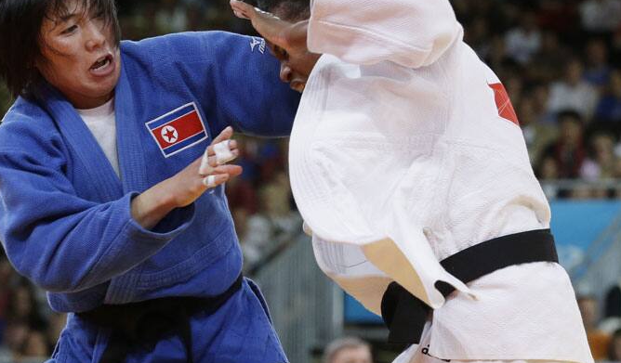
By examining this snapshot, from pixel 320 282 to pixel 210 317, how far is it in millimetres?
11357

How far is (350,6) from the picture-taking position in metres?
4.55

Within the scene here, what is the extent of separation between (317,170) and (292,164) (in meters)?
0.11

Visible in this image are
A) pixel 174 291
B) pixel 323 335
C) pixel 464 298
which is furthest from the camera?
pixel 323 335

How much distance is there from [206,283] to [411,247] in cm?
128

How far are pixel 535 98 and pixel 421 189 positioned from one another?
15796mm

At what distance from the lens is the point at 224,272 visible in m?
5.68

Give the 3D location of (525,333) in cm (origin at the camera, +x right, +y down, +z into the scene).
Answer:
(42, 30, 463)

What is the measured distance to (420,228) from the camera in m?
4.58

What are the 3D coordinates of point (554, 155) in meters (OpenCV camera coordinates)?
(1.95, -0.21, 18.73)

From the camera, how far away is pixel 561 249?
674 inches

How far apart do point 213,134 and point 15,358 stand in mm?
10641

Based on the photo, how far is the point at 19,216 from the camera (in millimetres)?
5096

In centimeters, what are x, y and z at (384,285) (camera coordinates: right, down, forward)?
(16, 23, 516)

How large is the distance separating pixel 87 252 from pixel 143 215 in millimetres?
141

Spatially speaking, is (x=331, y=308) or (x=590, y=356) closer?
(x=590, y=356)

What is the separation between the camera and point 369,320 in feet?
55.4

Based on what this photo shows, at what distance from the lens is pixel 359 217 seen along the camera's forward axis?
4.46m

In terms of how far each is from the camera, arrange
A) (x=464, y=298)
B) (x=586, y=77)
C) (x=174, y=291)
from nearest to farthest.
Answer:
(x=464, y=298) < (x=174, y=291) < (x=586, y=77)

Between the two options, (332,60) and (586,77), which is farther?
(586,77)

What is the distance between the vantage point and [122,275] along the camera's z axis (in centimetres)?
541

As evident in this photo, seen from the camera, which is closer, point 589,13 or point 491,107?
point 491,107

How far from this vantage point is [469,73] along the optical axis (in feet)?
15.8
